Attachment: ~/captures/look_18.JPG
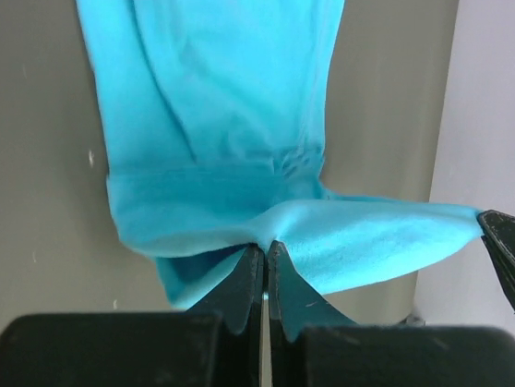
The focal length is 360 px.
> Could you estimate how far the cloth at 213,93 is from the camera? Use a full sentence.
Along the camera's viewing axis, the cloth at 213,93 is 26.4 centimetres out.
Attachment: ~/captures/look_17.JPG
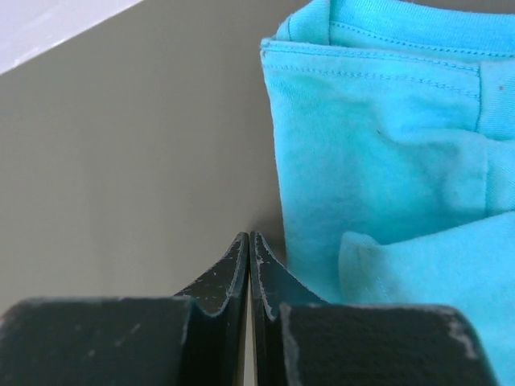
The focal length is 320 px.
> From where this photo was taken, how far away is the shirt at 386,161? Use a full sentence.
The z-distance from the camera to the shirt at 386,161 is 11.3 centimetres.
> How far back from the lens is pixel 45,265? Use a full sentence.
From the viewpoint of this photo, pixel 45,265 is 20.7 centimetres away.
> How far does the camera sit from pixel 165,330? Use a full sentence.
The picture puts pixel 165,330 at a depth of 3.2 centimetres.
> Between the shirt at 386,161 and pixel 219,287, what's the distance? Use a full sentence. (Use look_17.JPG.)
The straight-line distance between the shirt at 386,161 and pixel 219,287 is 7.4 centimetres.
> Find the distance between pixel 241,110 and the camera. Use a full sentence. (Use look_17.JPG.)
The estimated depth of pixel 241,110 from the camera is 14.7 centimetres.
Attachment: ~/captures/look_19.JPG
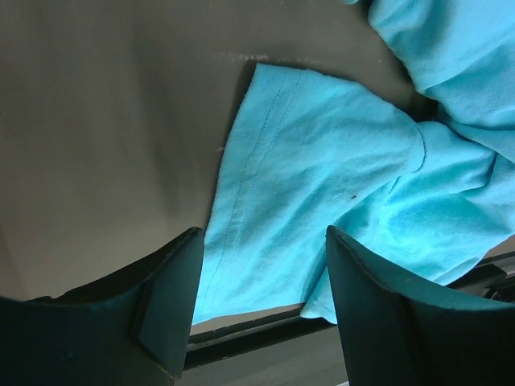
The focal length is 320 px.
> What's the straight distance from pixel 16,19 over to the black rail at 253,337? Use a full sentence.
As the crow flies, pixel 16,19 to the black rail at 253,337 is 25.1 centimetres.
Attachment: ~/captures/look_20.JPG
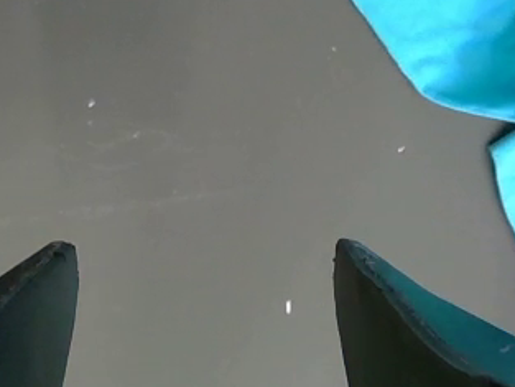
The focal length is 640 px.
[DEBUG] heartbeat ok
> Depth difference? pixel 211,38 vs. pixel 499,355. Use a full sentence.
Seen from the camera, pixel 211,38 lies further off than pixel 499,355 by about 14.3 centimetres.
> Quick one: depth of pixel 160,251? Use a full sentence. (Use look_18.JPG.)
From the lens, pixel 160,251 is about 19.3 centimetres away.
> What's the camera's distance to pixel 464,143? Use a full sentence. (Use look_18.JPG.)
The estimated depth of pixel 464,143 from the camera is 57.4 centimetres.
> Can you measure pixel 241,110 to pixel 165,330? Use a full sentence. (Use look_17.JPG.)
A string stretched from pixel 241,110 to pixel 165,330 would measure 12.7 centimetres.
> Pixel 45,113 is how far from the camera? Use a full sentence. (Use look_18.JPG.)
The range from the camera to pixel 45,113 is 21.2 centimetres.
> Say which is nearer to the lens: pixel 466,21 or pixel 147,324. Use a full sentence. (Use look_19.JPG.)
For pixel 466,21 versus pixel 147,324, closer to the camera is pixel 147,324.
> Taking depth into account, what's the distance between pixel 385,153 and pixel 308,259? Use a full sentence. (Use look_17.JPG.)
Pixel 385,153 and pixel 308,259 sit about 5.0 centimetres from each other.
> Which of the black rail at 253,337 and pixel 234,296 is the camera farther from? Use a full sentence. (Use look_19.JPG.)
Of the black rail at 253,337 and pixel 234,296, the camera is farther from the black rail at 253,337.
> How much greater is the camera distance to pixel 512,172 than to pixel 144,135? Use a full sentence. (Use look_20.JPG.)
From the viewpoint, pixel 512,172 is farther than pixel 144,135 by approximately 10.4 centimetres.
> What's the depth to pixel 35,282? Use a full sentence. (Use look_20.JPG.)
The camera is separated from pixel 35,282 by 11.2 centimetres.
